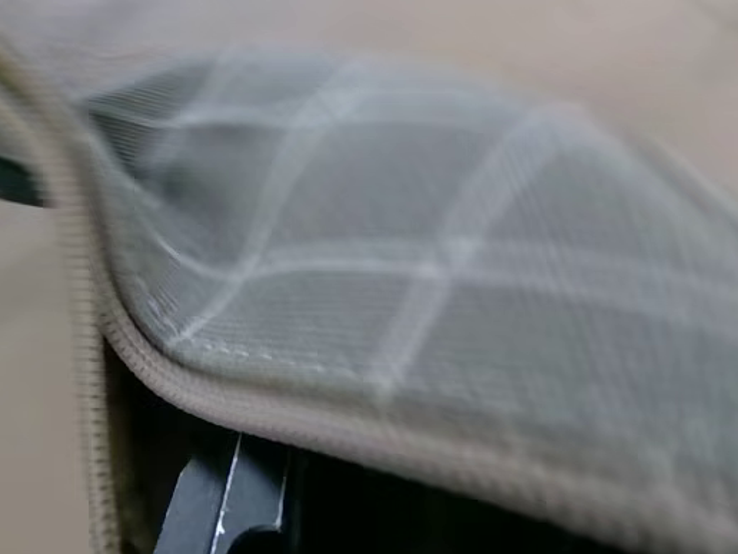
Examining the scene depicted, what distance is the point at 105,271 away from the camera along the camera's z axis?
0.232 ft

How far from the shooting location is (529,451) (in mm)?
52

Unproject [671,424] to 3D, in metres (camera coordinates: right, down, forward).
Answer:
(0.038, 0.019, 0.071)

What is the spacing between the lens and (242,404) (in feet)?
0.192

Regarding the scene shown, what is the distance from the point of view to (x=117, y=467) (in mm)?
68

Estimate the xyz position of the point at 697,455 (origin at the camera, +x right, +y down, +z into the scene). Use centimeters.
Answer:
(3.3, 1.8, 5.7)

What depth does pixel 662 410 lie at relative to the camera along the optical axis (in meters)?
0.076

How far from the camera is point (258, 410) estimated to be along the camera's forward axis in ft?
0.190

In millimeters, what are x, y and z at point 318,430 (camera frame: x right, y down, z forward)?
(-5, 15, 55)

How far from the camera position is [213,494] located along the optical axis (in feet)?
0.183

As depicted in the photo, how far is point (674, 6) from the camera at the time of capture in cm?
20.2

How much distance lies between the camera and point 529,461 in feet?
0.170
